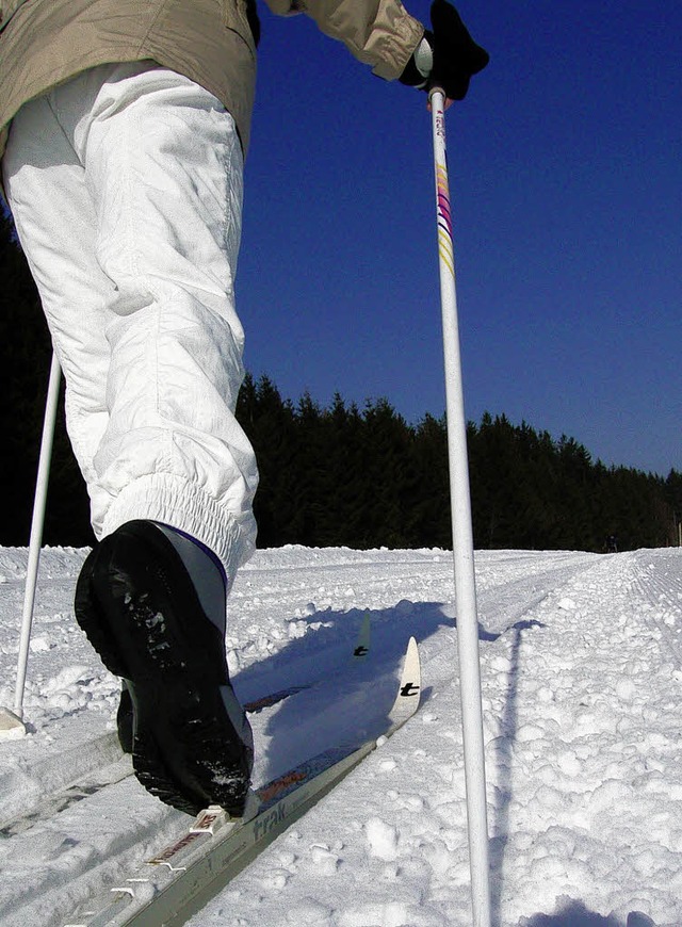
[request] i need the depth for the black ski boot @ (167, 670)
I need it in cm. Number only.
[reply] 113.2
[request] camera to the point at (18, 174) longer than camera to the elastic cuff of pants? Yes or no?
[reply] Yes
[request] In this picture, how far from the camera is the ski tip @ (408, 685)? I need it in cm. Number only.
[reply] 197.2
